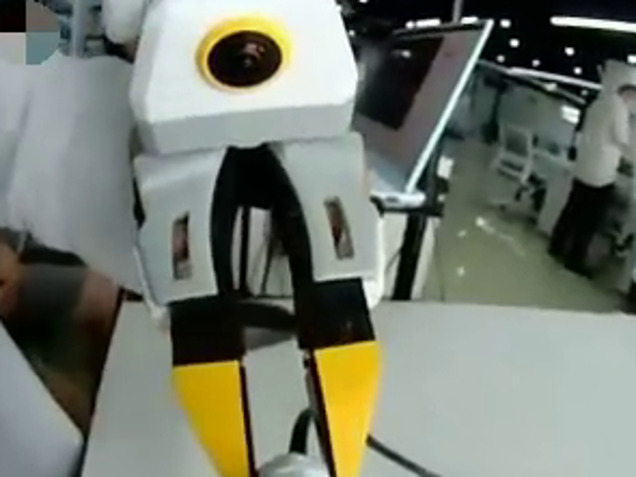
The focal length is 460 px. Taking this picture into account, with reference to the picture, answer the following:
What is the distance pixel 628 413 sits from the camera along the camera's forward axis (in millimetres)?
451

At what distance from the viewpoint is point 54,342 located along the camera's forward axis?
826mm

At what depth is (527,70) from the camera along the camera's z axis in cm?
479.6

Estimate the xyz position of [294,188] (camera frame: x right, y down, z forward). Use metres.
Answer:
(-0.008, -0.018, 0.163)

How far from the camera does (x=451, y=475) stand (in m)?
0.333

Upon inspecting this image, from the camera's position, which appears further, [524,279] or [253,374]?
[524,279]

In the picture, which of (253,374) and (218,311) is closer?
(218,311)

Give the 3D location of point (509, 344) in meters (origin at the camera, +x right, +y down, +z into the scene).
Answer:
(0.253, 0.125, 0.553)

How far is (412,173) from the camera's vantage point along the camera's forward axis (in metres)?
0.538

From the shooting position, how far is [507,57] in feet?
16.060

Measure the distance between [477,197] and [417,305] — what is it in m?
3.985

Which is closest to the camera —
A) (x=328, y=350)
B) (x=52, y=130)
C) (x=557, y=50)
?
(x=328, y=350)

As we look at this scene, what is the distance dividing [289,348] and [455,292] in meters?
2.243

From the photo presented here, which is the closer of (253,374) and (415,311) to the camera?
(253,374)

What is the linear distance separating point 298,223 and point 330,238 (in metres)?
0.014

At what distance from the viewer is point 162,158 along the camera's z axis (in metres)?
0.161

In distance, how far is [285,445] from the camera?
34.0cm

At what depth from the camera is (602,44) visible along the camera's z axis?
4.233 meters

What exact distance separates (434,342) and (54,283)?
2.918 ft

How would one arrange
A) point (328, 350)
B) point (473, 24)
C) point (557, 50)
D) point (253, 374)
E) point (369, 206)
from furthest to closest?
point (557, 50)
point (473, 24)
point (253, 374)
point (369, 206)
point (328, 350)

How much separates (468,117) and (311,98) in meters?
5.593

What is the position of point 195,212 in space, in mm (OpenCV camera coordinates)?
(-42, -10, 156)

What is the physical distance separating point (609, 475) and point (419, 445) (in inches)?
8.42
